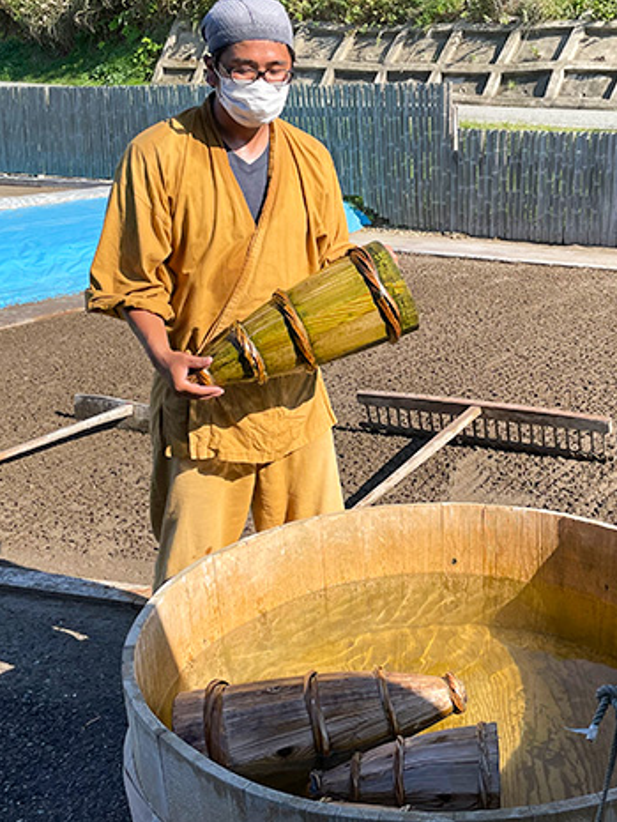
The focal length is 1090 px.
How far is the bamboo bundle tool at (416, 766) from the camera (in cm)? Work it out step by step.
Edges: (310, 777), (499, 765)
True span across the view: about 37.4 cm
Apparent span = sqrt((499 - 310)^2 + (777 - 765)^2) = 189 px
Distance from the camera = focal length * true span / apparent span = 1090 * 37.4 / 189 = 215.7 cm
